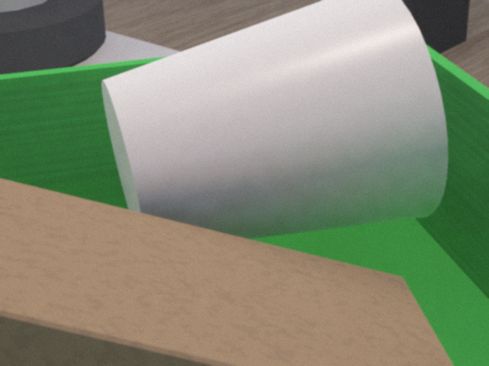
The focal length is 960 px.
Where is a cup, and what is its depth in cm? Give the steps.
Location: (286, 125)
Endpoints: (263, 22), (290, 233)
Apparent span = √((290 − 263)² + (233 − 22)²) = 213 px
Actual span ≈ 6.9 cm
Distance = focal length × actual span / apparent span = 960 × 6.9 / 213 = 31.1 cm
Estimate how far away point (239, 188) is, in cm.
29.4
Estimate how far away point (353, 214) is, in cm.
31.1
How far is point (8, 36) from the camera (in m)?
0.549
